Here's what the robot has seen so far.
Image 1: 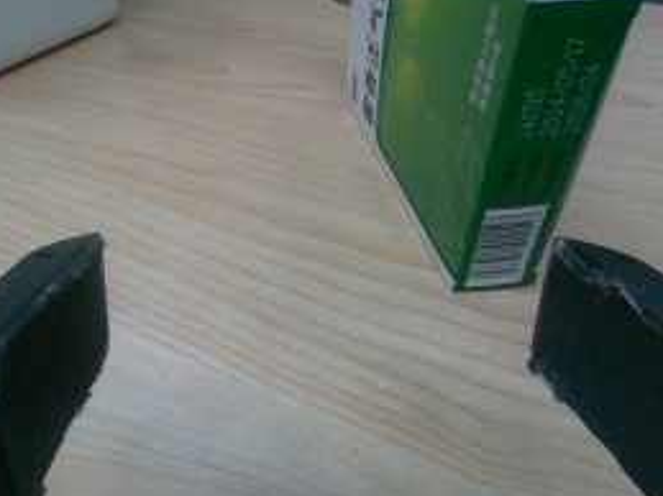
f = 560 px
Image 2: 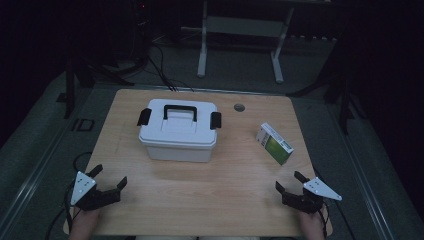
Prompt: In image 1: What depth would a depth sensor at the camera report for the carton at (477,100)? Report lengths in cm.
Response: ~15.8 centimetres

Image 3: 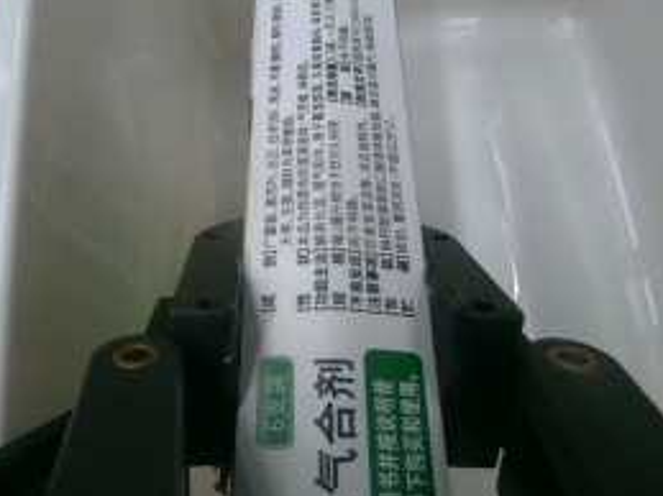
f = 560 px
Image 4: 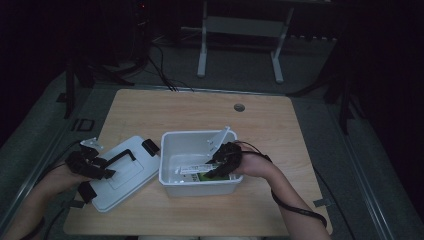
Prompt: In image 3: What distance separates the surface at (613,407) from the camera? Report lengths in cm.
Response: ~6.7 centimetres

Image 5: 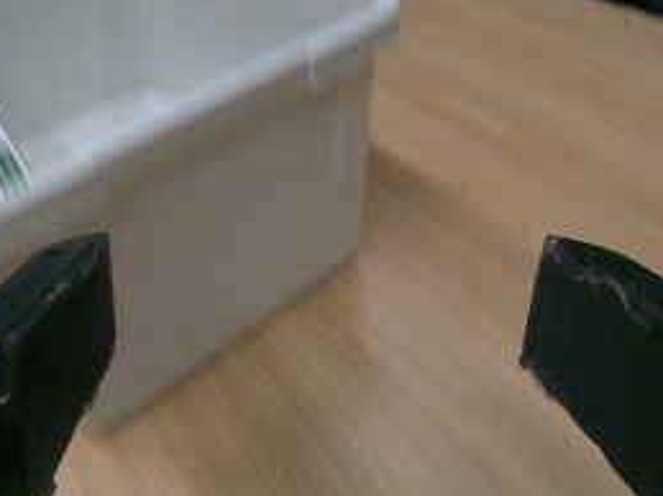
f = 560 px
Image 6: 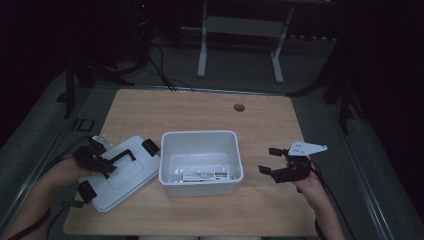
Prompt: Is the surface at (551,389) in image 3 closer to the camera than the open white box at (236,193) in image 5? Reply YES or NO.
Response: YES

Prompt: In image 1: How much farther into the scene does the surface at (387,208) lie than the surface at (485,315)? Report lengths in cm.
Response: ~3.9 centimetres

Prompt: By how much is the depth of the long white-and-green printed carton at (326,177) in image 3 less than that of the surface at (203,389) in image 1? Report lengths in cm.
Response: 5.5 centimetres

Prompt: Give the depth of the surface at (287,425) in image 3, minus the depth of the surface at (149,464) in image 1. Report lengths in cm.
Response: -5.8 centimetres

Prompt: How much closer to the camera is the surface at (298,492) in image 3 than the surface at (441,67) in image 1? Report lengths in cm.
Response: 10.5 centimetres

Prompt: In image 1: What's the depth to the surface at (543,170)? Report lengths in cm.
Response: ~16.2 centimetres

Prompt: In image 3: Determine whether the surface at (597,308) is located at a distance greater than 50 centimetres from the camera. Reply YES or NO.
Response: NO

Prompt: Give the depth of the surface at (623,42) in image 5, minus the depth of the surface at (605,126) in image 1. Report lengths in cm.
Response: 13.5 centimetres

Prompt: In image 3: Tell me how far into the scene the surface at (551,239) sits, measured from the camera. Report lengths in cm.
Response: ~23.7 centimetres

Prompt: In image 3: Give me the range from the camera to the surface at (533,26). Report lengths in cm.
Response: ~26.2 centimetres

